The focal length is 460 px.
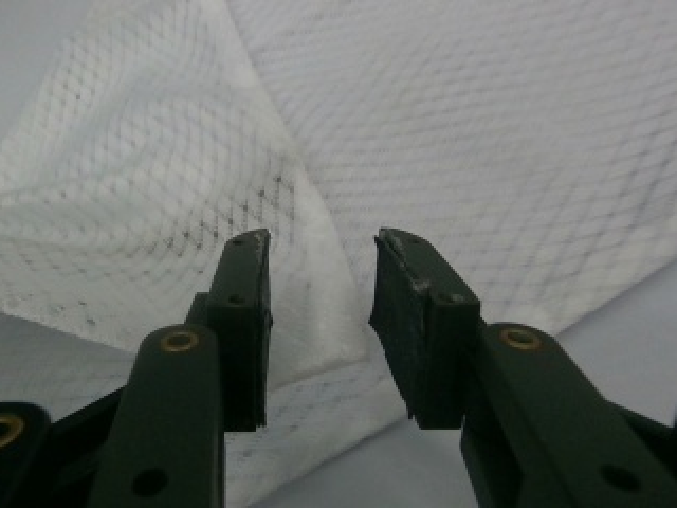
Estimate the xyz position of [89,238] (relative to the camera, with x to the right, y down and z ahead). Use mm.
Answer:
(-88, -6, 156)

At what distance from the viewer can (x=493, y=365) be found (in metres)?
0.068

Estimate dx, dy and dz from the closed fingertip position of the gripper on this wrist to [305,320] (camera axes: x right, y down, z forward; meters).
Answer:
(-0.007, 0.011, 0.009)

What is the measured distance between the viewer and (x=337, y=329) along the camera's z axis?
0.397 feet

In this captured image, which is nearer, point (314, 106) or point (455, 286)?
point (455, 286)

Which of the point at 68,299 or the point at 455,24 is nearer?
the point at 68,299

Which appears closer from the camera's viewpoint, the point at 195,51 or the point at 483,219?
the point at 483,219

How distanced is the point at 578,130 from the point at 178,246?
5.20 inches

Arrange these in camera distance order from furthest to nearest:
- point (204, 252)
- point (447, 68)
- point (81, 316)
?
point (447, 68)
point (204, 252)
point (81, 316)

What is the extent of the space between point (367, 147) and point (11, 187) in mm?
143

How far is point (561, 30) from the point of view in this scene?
167 mm

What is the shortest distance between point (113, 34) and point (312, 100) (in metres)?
0.106

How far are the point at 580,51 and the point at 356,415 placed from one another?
14.1 cm

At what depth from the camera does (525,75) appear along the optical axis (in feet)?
0.533

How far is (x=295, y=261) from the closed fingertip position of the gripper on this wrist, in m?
0.023

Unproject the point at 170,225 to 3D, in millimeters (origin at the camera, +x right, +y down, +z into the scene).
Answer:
(-57, -10, 151)

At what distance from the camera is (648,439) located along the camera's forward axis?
0.217 ft

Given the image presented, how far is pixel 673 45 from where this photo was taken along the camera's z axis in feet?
0.512

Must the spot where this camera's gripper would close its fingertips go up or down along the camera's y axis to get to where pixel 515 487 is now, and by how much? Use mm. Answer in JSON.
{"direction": "down", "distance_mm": 26}

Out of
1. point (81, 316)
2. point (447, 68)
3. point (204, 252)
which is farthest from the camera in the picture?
point (447, 68)

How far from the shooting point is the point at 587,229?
0.137 m

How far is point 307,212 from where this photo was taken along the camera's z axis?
0.141 m

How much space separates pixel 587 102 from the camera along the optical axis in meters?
0.154

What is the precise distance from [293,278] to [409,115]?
75mm

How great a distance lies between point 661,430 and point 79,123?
0.207m

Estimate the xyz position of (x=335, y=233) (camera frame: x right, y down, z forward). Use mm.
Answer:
(-1, -6, 140)

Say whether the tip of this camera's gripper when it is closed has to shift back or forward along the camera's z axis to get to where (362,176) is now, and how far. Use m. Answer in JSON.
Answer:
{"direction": "forward", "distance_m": 0.043}
